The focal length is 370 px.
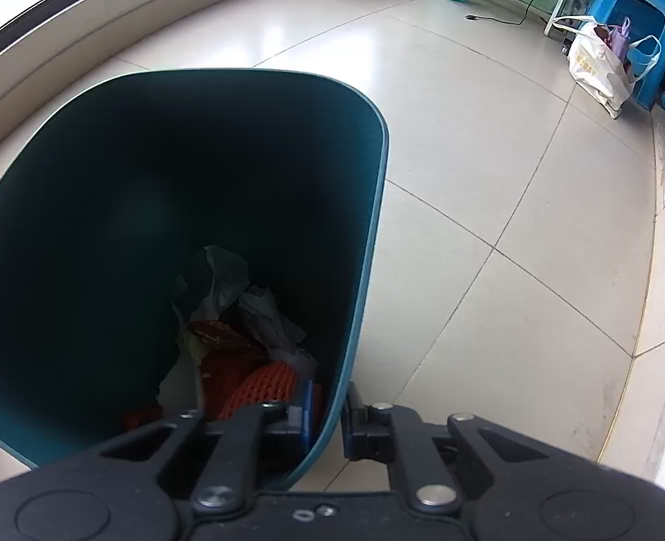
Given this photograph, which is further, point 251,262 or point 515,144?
point 515,144

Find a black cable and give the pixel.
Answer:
(501, 19)

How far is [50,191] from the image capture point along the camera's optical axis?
7.40 inches

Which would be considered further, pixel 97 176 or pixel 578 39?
pixel 578 39

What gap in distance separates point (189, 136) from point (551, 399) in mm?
478

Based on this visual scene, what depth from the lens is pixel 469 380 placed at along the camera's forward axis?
406 millimetres

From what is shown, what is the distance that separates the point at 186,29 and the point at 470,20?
33.78 inches

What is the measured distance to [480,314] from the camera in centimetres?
44.8

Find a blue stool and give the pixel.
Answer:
(637,14)

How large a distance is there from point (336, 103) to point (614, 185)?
72.2 centimetres

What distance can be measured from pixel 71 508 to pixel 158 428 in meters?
0.04

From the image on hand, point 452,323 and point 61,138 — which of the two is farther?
point 452,323

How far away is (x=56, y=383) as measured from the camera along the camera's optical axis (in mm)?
196

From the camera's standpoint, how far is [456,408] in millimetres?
389

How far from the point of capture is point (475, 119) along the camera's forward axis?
2.125 ft

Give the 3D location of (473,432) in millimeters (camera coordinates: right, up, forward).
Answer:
(33, -38, 78)

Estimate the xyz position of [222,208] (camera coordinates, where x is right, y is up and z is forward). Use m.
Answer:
(-0.086, 0.049, 0.281)

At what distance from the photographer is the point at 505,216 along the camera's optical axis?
530 mm

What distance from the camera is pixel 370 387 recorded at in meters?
0.40
